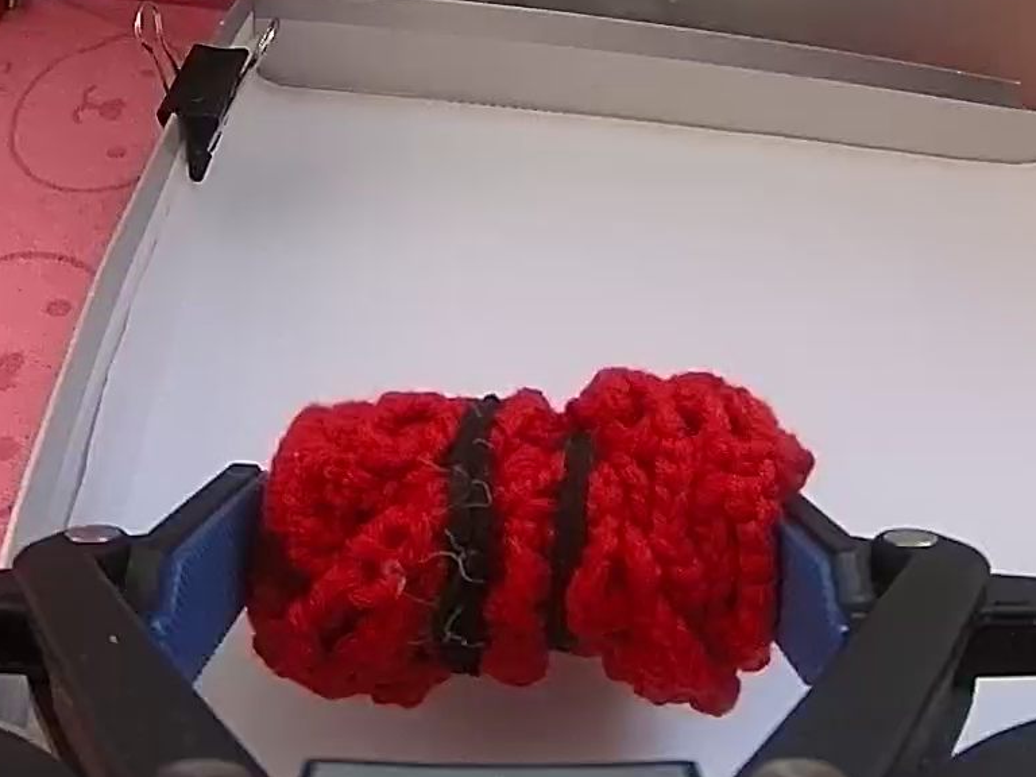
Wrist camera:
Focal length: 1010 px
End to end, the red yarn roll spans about 6.6 centimetres.
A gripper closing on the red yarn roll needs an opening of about 4.0 centimetres.
